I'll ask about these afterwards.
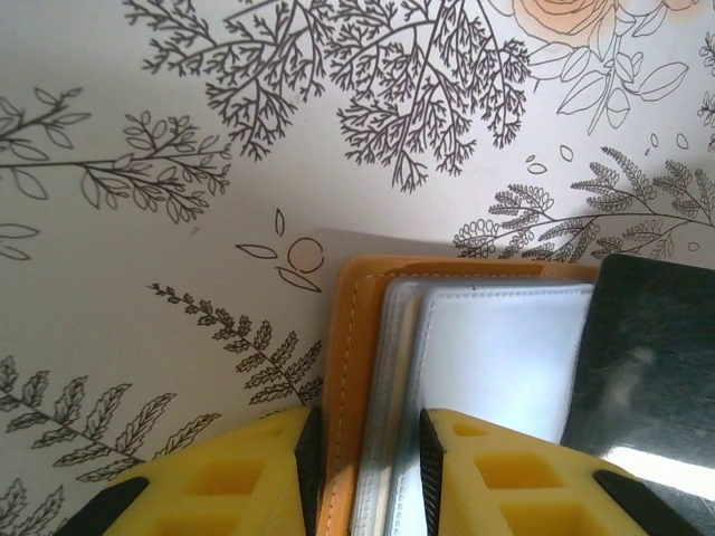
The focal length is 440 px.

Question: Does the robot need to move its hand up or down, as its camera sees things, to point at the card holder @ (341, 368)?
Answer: Up.

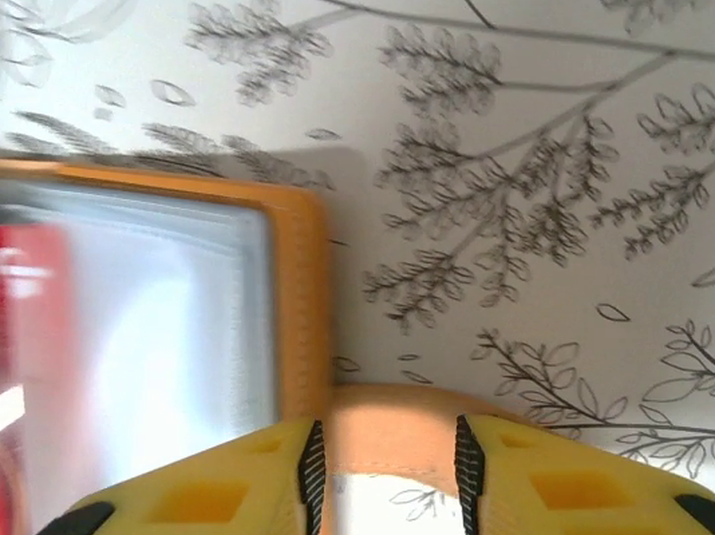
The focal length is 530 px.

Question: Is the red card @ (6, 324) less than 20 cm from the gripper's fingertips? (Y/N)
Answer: Y.

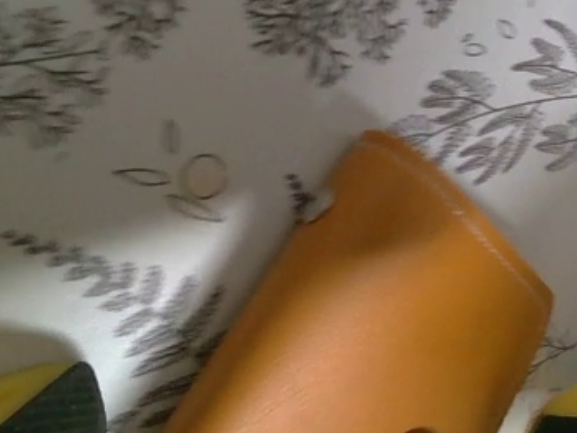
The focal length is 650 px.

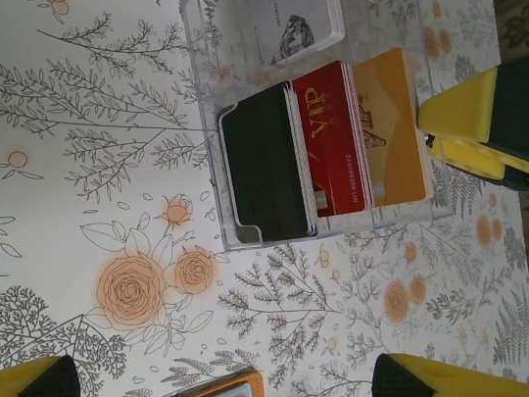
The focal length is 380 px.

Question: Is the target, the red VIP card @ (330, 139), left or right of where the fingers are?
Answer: Right.

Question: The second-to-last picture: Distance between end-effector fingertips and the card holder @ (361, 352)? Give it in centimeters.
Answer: 1.7 cm.

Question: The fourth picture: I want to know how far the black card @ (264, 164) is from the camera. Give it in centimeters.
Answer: 23.0 cm.

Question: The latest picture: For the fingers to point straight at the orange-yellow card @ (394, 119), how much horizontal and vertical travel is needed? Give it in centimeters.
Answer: Right by 9.6 cm, up by 3.7 cm.

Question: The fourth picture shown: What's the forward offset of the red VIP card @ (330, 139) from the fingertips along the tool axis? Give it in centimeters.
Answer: 15.0 cm.

